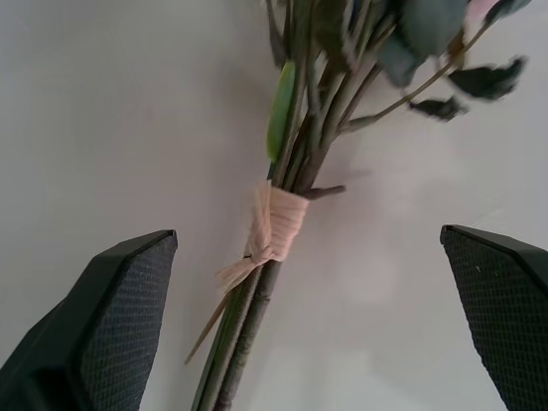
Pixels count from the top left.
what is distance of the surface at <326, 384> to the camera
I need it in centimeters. 14.0
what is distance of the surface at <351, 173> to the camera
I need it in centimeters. 14.5
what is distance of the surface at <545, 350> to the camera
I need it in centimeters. 6.5
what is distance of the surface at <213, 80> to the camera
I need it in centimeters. 15.6
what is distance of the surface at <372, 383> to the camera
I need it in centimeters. 14.0
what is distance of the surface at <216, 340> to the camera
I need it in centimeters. 12.4
